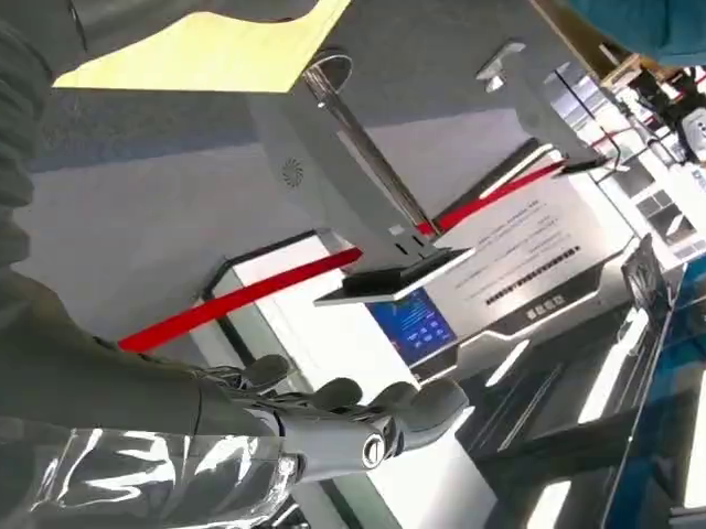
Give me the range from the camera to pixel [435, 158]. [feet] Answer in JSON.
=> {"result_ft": 14.2}
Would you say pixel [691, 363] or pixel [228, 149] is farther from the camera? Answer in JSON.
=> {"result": "pixel [691, 363]"}
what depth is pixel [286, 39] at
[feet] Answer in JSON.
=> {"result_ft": 1.8}
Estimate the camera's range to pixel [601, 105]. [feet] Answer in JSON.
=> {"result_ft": 15.9}
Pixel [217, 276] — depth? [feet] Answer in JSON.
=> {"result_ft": 11.9}
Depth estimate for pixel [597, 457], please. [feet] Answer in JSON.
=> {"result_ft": 10.9}
